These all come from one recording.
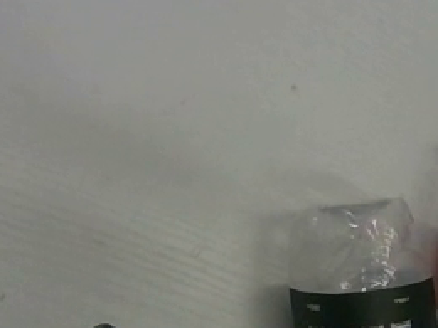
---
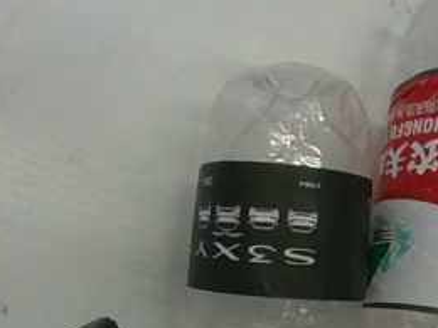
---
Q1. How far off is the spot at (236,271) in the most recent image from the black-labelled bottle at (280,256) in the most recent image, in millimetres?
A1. Around 15 mm, point to point.

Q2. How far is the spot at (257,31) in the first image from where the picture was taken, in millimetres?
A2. Around 323 mm.

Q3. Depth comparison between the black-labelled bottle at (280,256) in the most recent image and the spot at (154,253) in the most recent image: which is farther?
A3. The spot at (154,253) in the most recent image, by depth.

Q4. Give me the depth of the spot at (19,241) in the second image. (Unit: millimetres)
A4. I'd say 249 mm.

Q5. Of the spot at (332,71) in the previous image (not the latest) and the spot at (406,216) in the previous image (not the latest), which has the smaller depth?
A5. The closer one is the spot at (406,216) in the previous image (not the latest).

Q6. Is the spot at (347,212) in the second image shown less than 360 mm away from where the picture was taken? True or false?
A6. True.

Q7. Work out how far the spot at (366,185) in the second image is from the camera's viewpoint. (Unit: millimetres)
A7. About 219 mm.

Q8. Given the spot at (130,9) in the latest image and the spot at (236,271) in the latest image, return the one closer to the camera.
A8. That's the spot at (236,271) in the latest image.

